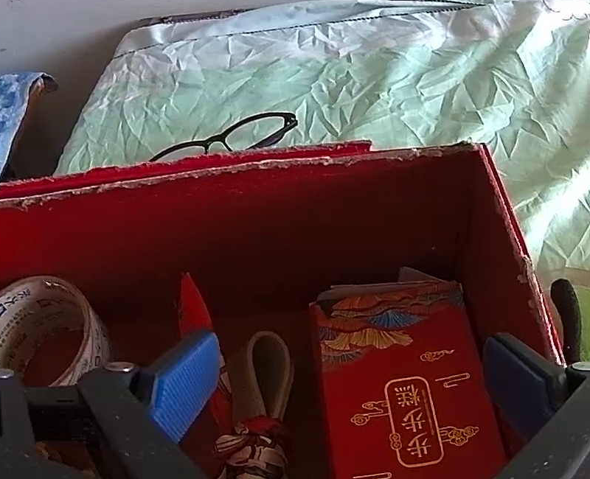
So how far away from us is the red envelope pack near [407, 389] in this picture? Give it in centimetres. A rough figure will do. 26 cm.
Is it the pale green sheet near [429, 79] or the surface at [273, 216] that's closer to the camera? The surface at [273, 216].
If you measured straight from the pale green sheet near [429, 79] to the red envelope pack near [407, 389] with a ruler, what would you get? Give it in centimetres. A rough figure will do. 31 cm.
